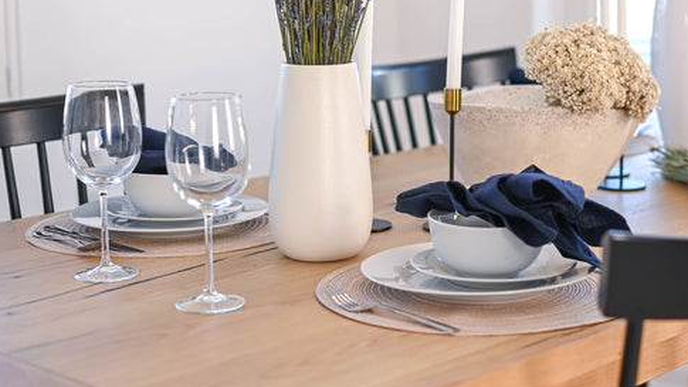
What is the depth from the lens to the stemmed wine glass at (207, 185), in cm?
121.9
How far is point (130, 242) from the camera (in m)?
1.57
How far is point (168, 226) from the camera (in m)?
1.62
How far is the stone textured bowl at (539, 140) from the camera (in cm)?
165.1
